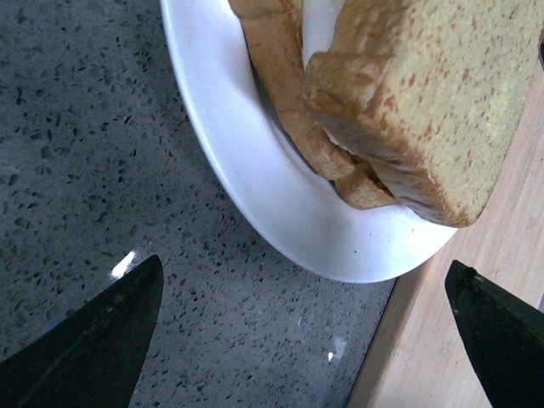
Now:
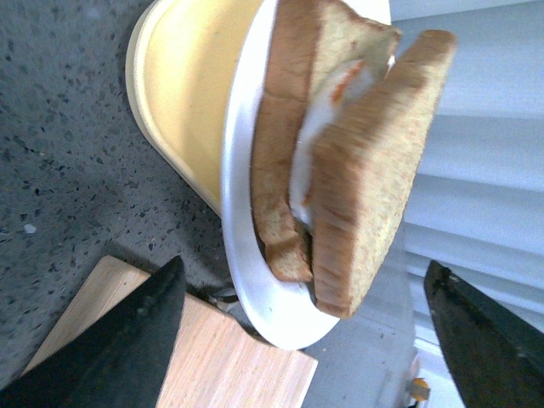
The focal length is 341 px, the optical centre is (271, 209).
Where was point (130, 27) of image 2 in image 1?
out of view
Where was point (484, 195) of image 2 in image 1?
out of view
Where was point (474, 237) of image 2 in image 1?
out of view
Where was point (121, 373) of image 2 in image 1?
on the gripper
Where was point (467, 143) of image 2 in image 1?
out of view
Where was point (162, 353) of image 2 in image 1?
on the gripper
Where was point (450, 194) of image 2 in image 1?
out of view
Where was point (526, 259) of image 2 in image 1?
out of view
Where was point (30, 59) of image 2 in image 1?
out of view
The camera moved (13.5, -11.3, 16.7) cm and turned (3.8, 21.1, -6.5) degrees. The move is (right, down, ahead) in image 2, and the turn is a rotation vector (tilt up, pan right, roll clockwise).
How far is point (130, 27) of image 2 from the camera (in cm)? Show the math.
In image 1: out of view, so can't triangulate
Depth by eye ≈ 12.1 cm
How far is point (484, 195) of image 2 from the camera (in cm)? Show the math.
In image 1: out of view, so can't triangulate
Depth by eye ≈ 46.7 cm
